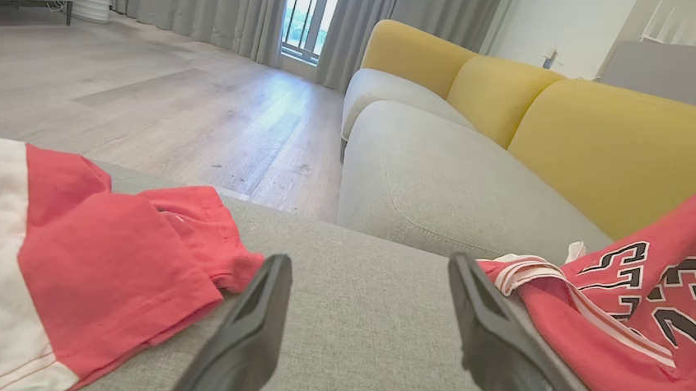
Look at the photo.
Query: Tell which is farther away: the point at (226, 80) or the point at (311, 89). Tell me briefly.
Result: Farther: the point at (311, 89)
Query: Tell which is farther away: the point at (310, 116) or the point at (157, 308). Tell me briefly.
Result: Farther: the point at (310, 116)
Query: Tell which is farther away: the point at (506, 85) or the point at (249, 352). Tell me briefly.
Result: Farther: the point at (506, 85)
